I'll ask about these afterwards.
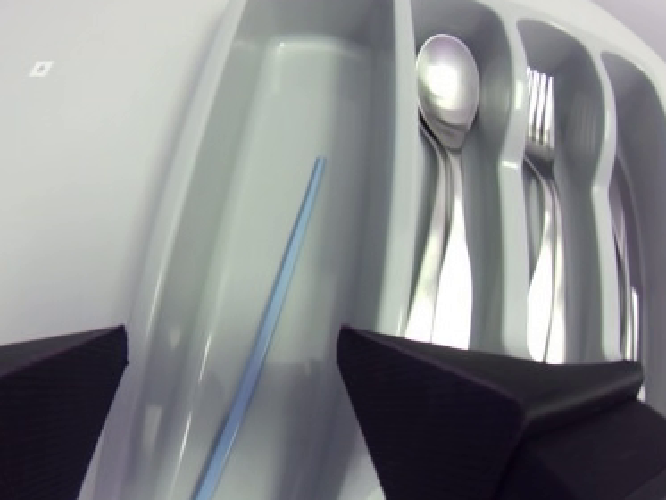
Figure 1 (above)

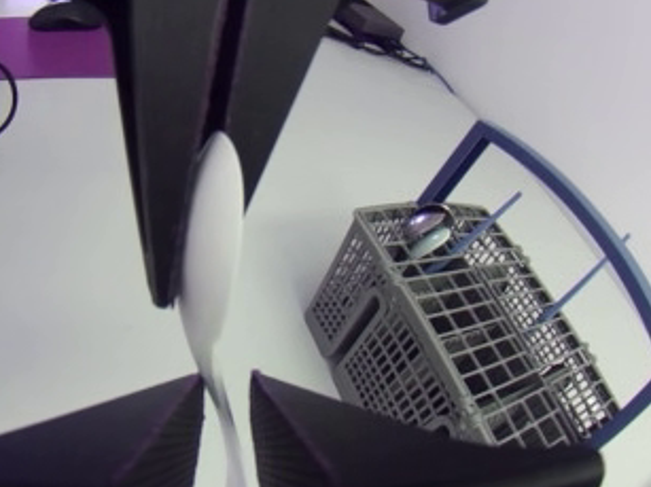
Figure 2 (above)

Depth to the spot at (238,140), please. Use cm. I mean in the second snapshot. Approximately 8.3 cm
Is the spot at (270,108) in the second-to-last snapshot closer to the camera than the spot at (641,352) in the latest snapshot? Yes
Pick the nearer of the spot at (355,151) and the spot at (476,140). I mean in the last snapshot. The spot at (476,140)
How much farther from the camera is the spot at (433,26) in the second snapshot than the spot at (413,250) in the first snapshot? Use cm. 88.9 cm
